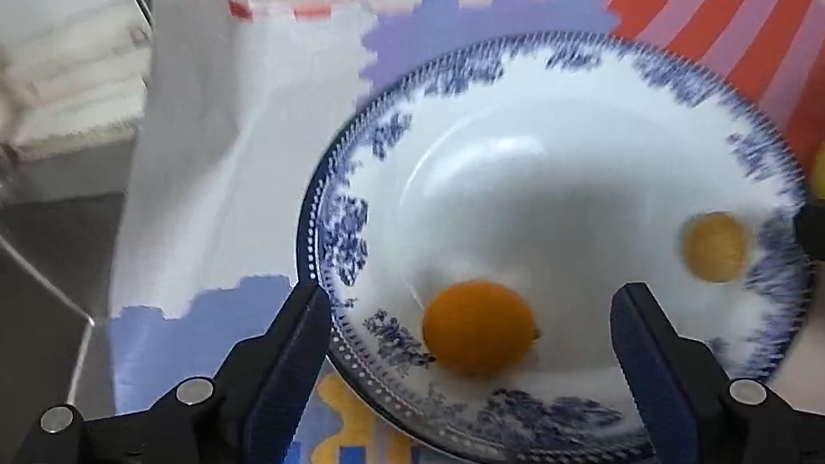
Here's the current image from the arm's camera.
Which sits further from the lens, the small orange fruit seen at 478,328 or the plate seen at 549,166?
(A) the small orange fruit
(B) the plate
(B) the plate
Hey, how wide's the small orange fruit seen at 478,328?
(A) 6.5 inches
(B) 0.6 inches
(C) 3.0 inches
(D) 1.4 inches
(D) 1.4 inches
